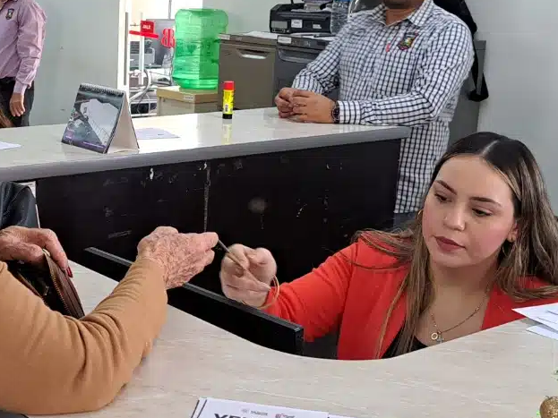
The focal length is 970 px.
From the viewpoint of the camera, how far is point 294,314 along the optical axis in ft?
7.13

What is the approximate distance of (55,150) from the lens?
285 centimetres

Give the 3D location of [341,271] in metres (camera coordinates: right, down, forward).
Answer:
(0.14, 0.14, 2.26)

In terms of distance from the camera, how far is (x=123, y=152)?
113 inches

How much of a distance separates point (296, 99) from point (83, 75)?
3858mm

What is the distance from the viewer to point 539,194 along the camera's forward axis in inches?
82.0

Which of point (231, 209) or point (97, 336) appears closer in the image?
point (97, 336)

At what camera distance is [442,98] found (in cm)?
373

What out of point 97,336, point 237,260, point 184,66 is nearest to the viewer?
point 97,336

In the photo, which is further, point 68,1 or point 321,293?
point 68,1

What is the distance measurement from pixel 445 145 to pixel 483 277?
2014 mm

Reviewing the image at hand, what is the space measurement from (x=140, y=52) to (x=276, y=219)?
12.1 feet

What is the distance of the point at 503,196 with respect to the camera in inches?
80.2

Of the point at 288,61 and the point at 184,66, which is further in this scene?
the point at 184,66

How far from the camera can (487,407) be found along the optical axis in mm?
1356

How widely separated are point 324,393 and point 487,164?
0.87 m

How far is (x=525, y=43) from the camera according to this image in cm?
451

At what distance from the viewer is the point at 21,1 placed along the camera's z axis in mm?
6293

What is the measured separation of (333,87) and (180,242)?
2.67 m

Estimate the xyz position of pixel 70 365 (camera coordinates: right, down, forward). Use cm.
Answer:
(-25, 19, 115)

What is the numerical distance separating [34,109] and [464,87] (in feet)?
13.8

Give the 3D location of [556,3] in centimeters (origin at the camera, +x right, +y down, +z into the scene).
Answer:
(119, -90, 437)

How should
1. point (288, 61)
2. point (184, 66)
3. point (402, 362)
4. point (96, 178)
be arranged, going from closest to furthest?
point (402, 362) < point (96, 178) < point (288, 61) < point (184, 66)
